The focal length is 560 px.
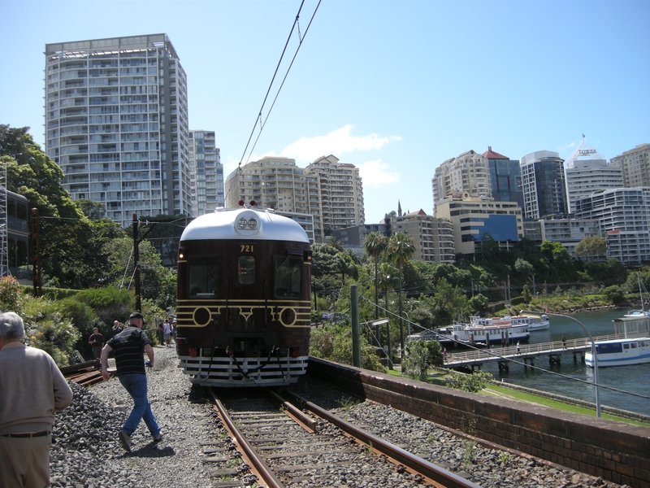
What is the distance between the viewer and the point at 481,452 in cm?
621

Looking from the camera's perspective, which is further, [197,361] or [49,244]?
[49,244]

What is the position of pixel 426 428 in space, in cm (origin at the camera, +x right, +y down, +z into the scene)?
(135, 244, 746)

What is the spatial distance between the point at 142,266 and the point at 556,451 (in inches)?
1529

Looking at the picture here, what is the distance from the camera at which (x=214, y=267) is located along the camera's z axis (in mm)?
10969

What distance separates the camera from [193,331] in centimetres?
1073

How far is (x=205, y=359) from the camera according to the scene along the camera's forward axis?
34.8ft

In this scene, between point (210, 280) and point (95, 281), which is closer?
point (210, 280)

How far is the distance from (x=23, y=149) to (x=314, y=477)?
51.3 metres

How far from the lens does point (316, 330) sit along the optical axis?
23.3m

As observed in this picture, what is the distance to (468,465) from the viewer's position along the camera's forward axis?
19.2 ft

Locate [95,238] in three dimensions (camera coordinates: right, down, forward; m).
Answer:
(-20.06, -0.46, 49.22)

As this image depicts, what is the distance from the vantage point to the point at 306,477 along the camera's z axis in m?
5.75

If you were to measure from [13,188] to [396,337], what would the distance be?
3933 cm

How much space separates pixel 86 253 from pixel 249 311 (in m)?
41.2

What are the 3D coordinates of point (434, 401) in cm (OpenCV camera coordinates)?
(151, 218, 780)

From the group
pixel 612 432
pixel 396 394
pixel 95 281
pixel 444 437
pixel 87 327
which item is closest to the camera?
pixel 612 432

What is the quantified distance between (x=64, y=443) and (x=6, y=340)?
3264 millimetres

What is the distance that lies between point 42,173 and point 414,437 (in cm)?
4819

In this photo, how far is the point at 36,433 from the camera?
13.5 ft

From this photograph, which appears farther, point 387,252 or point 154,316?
point 387,252

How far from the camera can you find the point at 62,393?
4.32m

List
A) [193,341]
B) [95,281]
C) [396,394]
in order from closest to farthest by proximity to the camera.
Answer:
[396,394], [193,341], [95,281]
